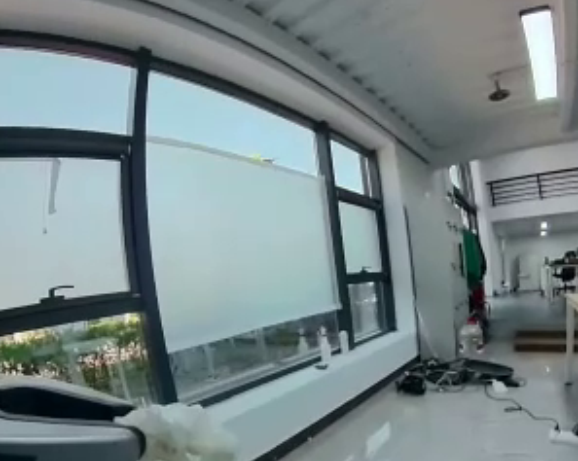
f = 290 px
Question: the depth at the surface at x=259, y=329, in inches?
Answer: Estimated at 78.5in.

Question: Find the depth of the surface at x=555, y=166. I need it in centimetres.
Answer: Close to 343.4cm.

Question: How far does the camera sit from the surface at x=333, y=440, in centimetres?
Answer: The surface at x=333, y=440 sits about 148.9cm away.

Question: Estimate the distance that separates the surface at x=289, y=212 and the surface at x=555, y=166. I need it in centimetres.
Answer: Straight line: 408.0cm.

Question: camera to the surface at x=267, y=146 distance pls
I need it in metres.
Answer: Somewhere near 2.462m.

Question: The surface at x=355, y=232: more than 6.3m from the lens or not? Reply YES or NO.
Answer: NO

